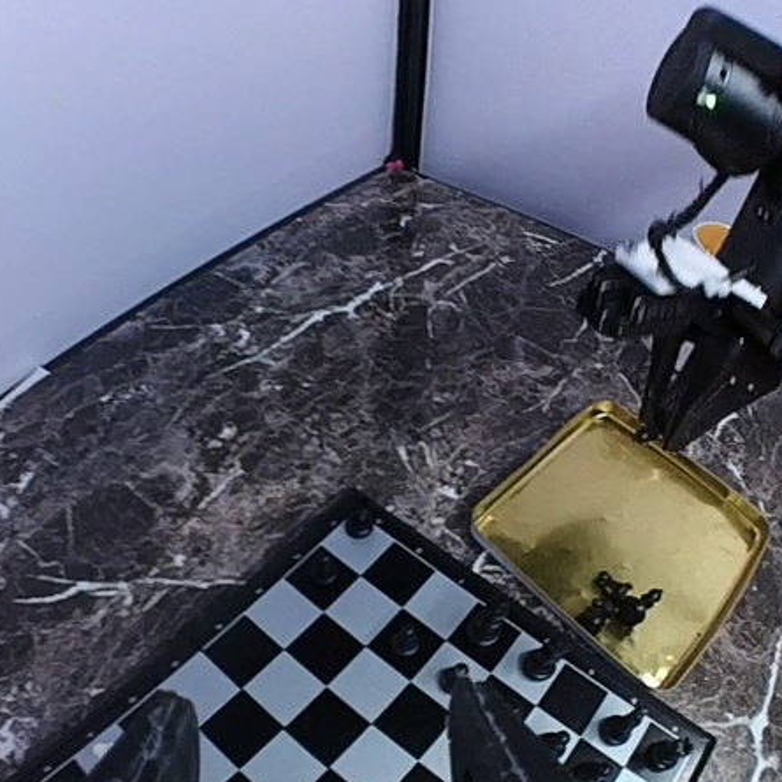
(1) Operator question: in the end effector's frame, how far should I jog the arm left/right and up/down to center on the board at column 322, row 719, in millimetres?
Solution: right by 3 millimetres, down by 180 millimetres
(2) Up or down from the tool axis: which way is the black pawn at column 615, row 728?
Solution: down
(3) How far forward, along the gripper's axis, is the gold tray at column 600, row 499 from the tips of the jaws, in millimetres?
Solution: about 261 millimetres
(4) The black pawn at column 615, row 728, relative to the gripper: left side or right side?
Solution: right
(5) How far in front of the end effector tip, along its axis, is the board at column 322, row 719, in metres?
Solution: about 0.127 metres
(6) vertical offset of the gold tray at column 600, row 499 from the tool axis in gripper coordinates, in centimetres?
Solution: down by 13.6 centimetres
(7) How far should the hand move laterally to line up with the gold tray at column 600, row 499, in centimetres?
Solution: right by 19.9 centimetres
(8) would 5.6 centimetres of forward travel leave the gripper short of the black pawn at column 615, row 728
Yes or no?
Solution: yes
